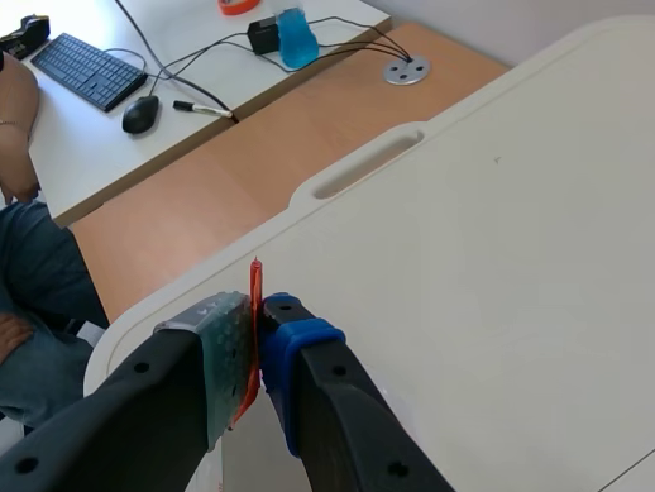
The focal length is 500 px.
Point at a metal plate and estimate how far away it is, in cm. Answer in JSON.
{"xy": [401, 72], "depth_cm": 80.6}
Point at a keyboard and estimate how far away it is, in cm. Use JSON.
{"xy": [84, 68], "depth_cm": 106.6}
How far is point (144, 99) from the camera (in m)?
0.909
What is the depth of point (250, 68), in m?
0.914
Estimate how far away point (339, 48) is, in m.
0.882
